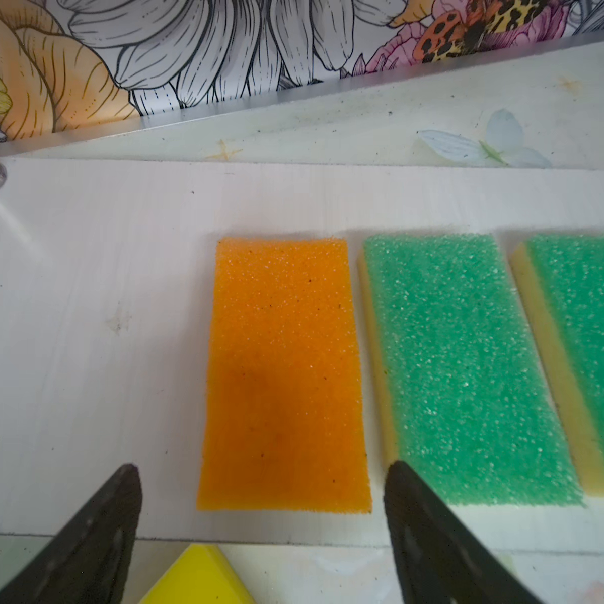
Relative to the jaws, the side-to-side position of the orange sponge @ column 282, row 376 is 0.009 meters right.
The orange sponge @ column 282, row 376 sits 0.149 meters from the camera.
